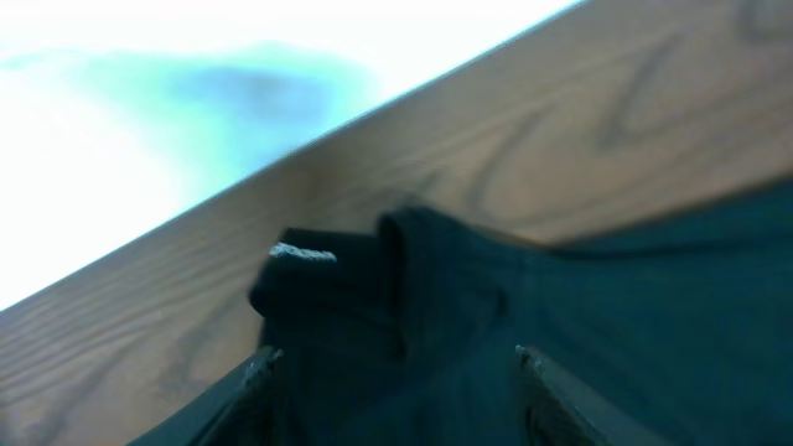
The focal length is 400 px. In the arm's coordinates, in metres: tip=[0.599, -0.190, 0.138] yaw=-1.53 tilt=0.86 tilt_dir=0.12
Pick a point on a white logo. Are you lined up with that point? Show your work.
White logo: pixel (281, 249)
Going straight down, the gripper lands at: (418, 381)
Error right in the image ≈ -0.079 m
Error up in the image ≈ 0.071 m
Image right, in the arm's axes = (cos(yaw), sin(yaw)) = (cos(-1.53), sin(-1.53)) = (0.041, -0.999)
Image up, in the arm's axes = (-sin(yaw), cos(yaw)) = (0.999, 0.041)
Move = error right * image right + error up * image up = -0.079 * (0.041, -0.999) + 0.071 * (0.999, 0.041) = (0.068, 0.082) m
Target = tip + move = (0.599, -0.190) + (0.068, 0.082) = (0.667, -0.108) m
Distance to move = sqrt(0.068^2 + 0.082^2) = 0.107 m
Lined up (within 0.02 m)? 0.107 >= 0.02, so no
